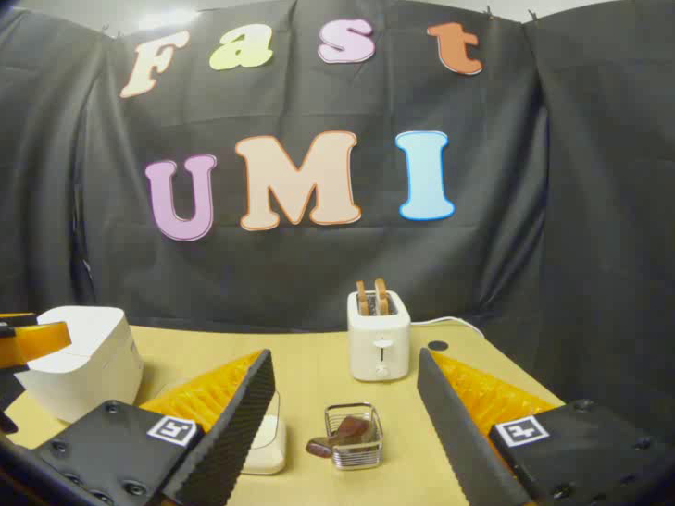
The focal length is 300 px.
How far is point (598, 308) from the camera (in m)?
0.676
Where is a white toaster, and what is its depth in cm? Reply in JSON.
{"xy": [380, 340], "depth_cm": 54.5}
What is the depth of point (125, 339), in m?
0.421
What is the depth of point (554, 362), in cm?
80.3
